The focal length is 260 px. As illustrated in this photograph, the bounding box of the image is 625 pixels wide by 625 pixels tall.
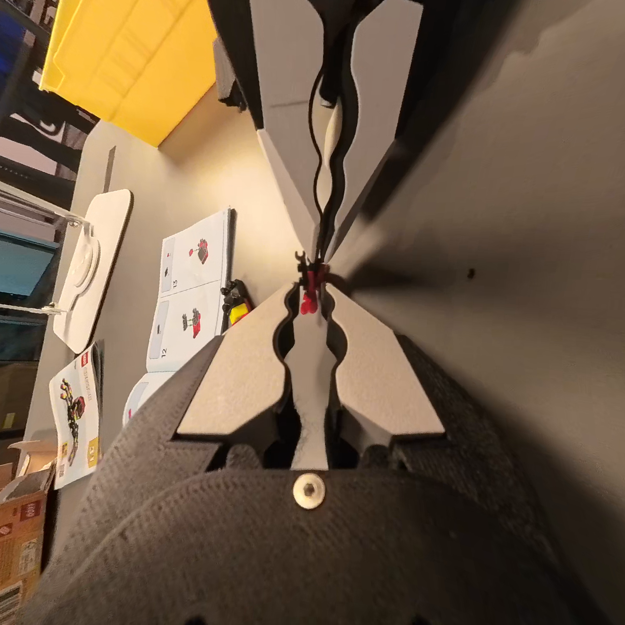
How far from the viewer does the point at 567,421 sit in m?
0.092

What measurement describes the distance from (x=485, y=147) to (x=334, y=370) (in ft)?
0.417

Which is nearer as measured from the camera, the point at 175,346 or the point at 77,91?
the point at 175,346

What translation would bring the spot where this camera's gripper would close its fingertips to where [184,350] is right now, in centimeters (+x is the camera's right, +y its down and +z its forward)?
(-10.6, 4.6, 6.4)

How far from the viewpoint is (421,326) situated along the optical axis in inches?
4.89

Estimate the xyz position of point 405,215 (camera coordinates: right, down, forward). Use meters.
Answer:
(0.049, -0.051, 0.139)

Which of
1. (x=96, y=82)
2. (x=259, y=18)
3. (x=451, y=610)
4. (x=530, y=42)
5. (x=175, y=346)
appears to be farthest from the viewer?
(x=96, y=82)

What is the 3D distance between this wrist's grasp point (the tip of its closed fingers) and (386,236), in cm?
4.9

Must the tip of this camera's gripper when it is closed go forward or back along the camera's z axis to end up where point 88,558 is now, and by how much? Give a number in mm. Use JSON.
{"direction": "back", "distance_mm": 108}

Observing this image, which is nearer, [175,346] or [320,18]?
[320,18]

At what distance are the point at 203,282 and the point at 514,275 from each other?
0.209 m

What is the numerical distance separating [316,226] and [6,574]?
17.74 inches

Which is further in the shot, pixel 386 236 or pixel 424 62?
pixel 386 236

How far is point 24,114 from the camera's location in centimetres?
167.8

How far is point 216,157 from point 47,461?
16.50 inches

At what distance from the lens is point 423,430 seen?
6.5cm

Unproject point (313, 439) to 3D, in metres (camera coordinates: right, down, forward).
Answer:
(0.000, 0.069, 0.144)

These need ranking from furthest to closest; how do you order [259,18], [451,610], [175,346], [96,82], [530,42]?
[96,82] > [175,346] > [530,42] > [259,18] > [451,610]

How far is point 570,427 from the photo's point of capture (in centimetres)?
9.2

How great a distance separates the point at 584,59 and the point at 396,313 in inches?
5.06

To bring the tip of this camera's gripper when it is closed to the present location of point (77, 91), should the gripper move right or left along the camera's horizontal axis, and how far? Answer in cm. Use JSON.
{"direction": "left", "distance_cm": 22.8}

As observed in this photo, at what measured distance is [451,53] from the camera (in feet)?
0.462

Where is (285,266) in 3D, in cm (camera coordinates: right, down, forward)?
(-1.8, -3.1, 17.8)

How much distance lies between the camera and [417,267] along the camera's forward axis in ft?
0.428

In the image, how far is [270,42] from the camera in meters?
0.091

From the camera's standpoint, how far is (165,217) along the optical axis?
285 mm

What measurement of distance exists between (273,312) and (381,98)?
9.7 centimetres
